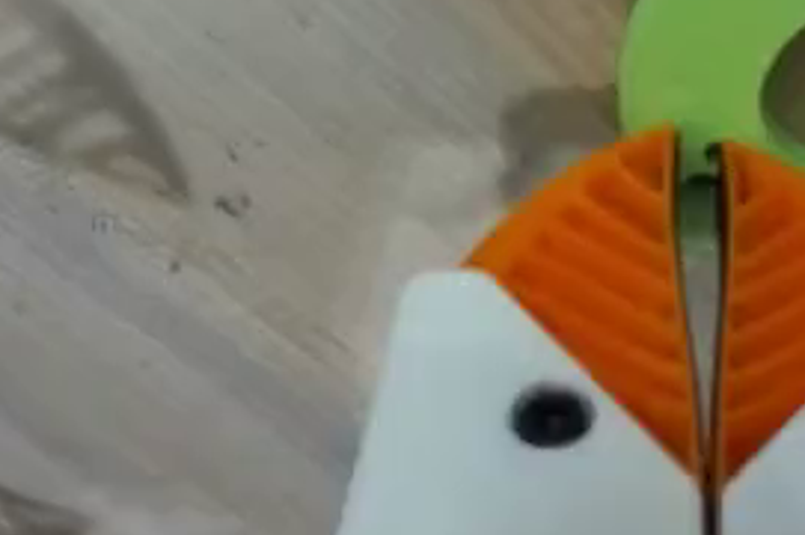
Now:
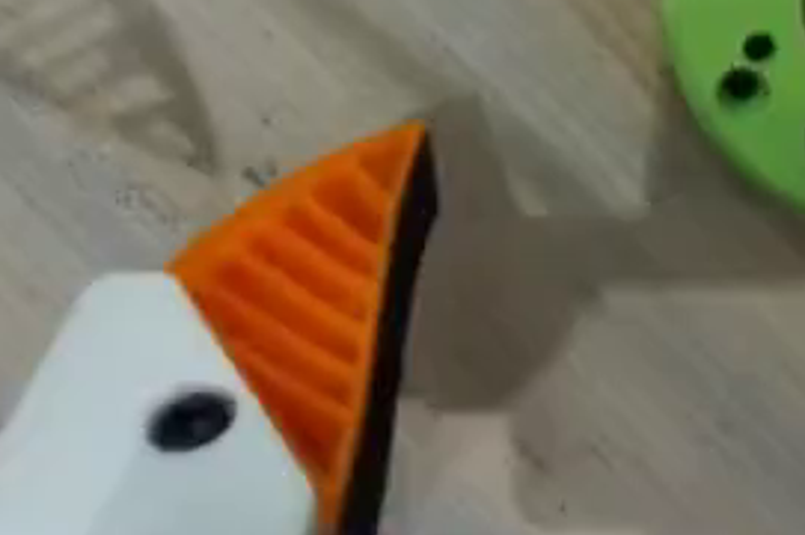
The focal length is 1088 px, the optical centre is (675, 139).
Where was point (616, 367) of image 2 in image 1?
hidden
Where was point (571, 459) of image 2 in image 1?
hidden
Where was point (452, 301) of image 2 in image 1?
hidden
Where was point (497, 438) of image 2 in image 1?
hidden
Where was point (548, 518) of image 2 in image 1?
hidden
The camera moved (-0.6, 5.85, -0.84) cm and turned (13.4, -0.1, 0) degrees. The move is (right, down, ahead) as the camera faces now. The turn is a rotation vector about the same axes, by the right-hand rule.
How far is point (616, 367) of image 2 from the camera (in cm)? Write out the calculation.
Same point in image 1: hidden, so can't triangulate
Estimated depth ≈ 23.5 cm
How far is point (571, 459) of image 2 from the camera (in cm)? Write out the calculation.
Same point in image 1: hidden, so can't triangulate
Estimated depth ≈ 24.0 cm
